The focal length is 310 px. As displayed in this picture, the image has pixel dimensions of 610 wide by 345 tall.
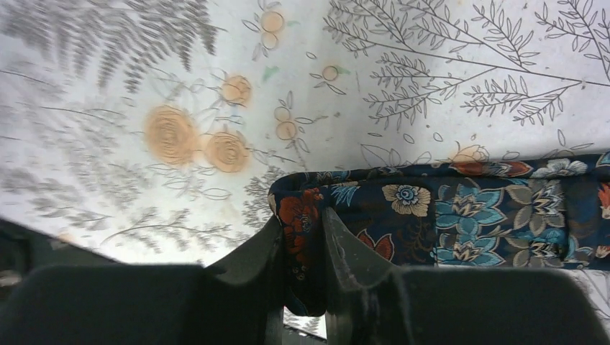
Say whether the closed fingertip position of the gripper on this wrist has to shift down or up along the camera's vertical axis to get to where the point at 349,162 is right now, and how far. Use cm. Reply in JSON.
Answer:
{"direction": "up", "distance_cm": 2.6}

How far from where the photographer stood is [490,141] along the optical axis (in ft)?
0.548

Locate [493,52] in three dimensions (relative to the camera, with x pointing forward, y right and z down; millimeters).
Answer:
(155, 94, -63)

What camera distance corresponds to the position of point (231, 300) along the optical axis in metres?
0.045

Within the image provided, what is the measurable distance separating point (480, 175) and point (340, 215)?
85 mm

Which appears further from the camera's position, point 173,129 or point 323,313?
point 173,129

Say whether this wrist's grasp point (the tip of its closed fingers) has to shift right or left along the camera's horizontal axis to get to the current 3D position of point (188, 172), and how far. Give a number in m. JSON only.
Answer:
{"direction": "left", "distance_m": 0.080}

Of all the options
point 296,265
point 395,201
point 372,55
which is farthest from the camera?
point 372,55

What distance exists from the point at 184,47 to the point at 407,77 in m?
0.132

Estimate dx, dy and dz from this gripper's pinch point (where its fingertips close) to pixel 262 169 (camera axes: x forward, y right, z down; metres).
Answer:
(0.049, -0.028, -0.023)

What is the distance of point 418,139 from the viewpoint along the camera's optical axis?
0.571 ft

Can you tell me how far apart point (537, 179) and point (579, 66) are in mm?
58

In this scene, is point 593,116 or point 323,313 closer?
point 323,313

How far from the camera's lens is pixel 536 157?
0.164 metres

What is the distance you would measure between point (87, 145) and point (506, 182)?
0.883 ft

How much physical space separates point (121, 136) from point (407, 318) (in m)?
0.231

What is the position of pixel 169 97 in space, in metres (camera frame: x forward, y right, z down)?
(0.197, -0.088, -0.050)

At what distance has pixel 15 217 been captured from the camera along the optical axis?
0.255 m

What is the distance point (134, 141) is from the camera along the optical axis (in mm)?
212

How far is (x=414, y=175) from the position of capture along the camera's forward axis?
16.8 centimetres

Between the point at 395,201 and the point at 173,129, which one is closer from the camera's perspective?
the point at 395,201

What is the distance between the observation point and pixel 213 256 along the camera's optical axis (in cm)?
22.5

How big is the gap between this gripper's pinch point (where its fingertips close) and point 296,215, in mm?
30

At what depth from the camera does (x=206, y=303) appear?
3.9 cm

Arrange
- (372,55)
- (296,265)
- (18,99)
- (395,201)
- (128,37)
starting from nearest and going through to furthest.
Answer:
(296,265) < (395,201) < (372,55) < (128,37) < (18,99)

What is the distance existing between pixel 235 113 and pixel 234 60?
31mm

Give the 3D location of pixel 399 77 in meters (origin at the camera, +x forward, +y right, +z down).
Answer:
(0.167, 0.050, -0.053)
